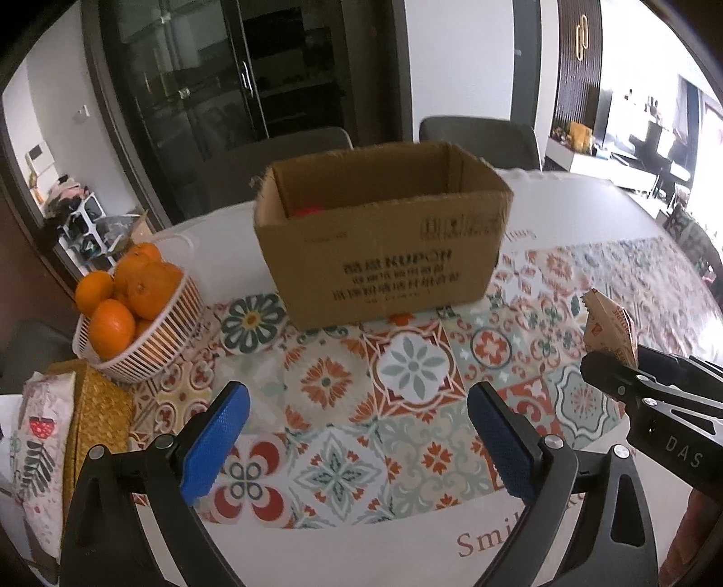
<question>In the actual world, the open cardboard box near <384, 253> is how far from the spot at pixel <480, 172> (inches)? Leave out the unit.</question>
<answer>5.9</answer>
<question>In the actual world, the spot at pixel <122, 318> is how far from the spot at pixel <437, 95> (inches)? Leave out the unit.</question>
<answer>58.6</answer>
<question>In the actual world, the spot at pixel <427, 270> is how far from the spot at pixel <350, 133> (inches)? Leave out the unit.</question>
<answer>58.6</answer>
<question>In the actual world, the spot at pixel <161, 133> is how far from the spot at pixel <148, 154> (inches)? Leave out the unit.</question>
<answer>5.6</answer>
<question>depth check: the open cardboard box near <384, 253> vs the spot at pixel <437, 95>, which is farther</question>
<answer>spot at pixel <437, 95></answer>
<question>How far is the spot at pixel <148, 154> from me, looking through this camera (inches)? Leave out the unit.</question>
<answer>41.6</answer>
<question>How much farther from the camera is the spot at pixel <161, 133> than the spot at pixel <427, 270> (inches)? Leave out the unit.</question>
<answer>29.2</answer>
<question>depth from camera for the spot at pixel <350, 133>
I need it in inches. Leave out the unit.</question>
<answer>54.7</answer>
